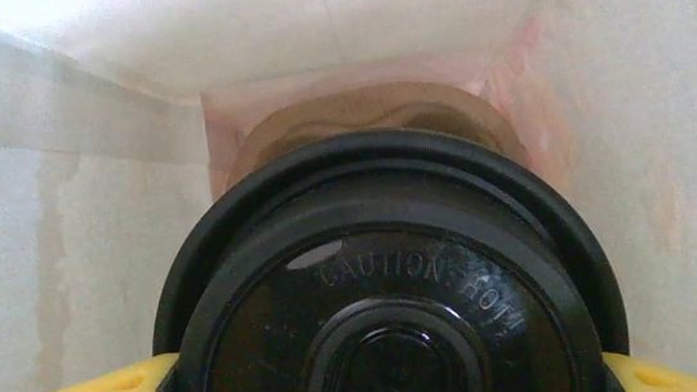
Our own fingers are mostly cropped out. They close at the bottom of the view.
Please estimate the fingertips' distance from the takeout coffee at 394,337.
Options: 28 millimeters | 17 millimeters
17 millimeters
